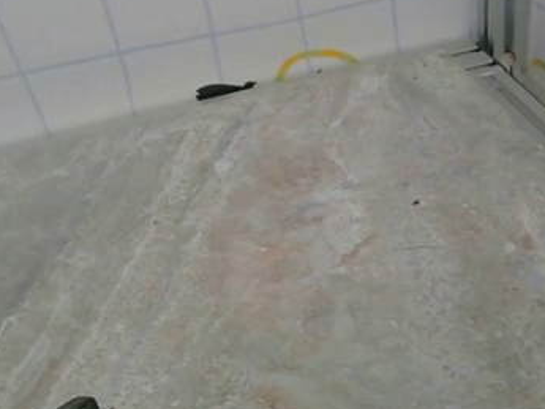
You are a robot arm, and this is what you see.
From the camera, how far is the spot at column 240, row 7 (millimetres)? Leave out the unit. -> 491
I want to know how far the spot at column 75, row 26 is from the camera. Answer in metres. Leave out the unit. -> 0.481
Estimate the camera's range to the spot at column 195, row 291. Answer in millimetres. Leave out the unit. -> 321
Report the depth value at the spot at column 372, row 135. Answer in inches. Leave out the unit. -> 15.9
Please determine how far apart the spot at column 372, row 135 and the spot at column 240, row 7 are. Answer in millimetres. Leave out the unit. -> 166
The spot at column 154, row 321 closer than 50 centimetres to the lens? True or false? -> True.
